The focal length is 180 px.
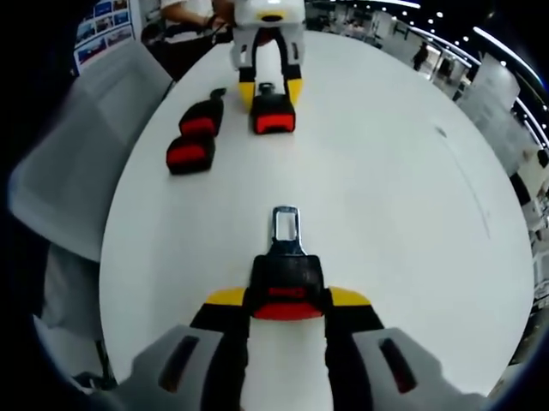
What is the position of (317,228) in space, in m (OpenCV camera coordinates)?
(0.032, 0.016, 0.155)

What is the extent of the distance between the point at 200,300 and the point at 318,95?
0.334 metres

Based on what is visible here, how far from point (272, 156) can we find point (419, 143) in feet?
0.842

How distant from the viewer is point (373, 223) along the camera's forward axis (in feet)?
0.522

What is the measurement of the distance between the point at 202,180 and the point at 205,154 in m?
0.028

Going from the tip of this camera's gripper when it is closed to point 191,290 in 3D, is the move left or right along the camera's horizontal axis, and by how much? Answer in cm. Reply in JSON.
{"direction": "left", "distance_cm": 7.7}

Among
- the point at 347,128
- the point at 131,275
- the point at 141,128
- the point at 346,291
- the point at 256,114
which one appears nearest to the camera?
the point at 346,291

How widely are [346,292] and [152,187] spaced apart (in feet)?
0.704

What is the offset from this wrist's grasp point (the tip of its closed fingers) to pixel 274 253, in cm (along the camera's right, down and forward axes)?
(-0.8, -2.9, 0.5)

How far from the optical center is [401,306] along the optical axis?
0.400 ft

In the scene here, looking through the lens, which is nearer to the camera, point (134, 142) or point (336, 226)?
point (336, 226)

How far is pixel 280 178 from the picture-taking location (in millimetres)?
178

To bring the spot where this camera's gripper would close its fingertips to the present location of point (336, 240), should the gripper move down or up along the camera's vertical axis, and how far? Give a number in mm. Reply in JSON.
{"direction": "up", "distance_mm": 35}

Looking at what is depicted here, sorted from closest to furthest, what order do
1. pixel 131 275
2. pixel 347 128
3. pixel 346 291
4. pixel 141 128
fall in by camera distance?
pixel 346 291
pixel 131 275
pixel 347 128
pixel 141 128

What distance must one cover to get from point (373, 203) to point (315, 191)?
0.206 feet

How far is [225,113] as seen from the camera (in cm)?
23.2

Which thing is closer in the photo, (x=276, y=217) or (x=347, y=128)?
(x=276, y=217)

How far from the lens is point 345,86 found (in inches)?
11.75

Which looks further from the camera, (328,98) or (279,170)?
(328,98)

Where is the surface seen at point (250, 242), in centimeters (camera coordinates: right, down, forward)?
(-2.5, 2.7, 14.8)

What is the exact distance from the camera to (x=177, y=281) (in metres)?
0.129

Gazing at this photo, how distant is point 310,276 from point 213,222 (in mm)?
96

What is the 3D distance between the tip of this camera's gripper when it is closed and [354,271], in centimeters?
6.1

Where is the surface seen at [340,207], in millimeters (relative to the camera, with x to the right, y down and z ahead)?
(57, -2, 165)

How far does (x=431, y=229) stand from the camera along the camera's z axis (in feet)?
0.515

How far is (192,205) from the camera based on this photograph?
0.530 feet

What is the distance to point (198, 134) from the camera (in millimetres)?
172
